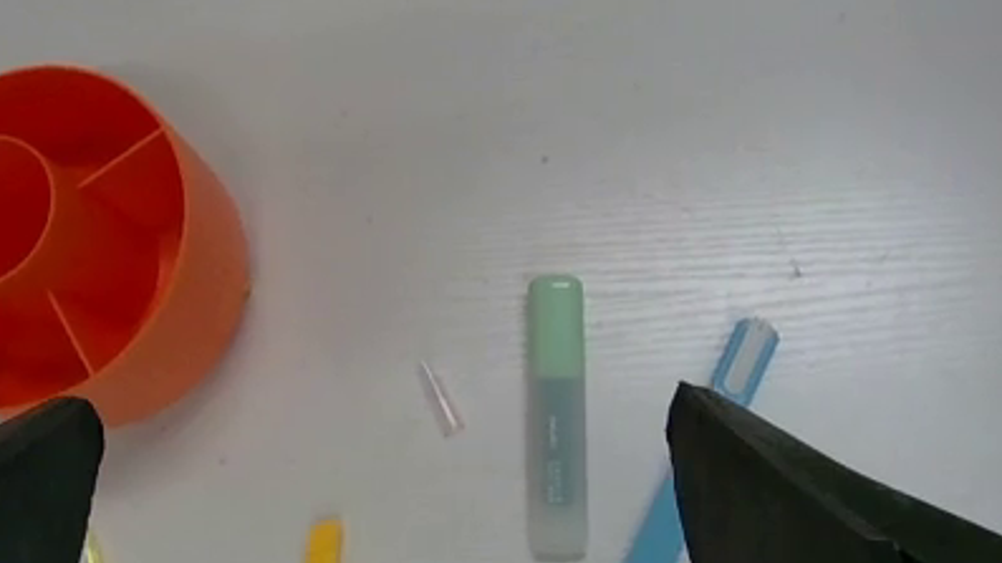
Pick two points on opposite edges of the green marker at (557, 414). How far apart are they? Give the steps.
Real size ~ 12.1 cm
Edge pixels: (557, 276), (557, 559)
Size in the image = 559 - 276 = 283 px
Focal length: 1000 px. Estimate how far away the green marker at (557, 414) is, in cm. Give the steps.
Depth = focal length * real size / size in the image = 1000 * 12.1 / 283 = 42.8 cm
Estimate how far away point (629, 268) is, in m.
0.45
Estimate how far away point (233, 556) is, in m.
0.45
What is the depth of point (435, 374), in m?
0.45
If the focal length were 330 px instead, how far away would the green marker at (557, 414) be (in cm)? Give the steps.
Depth = focal length * real size / size in the image = 330 * 12.1 / 283 = 14.1 cm
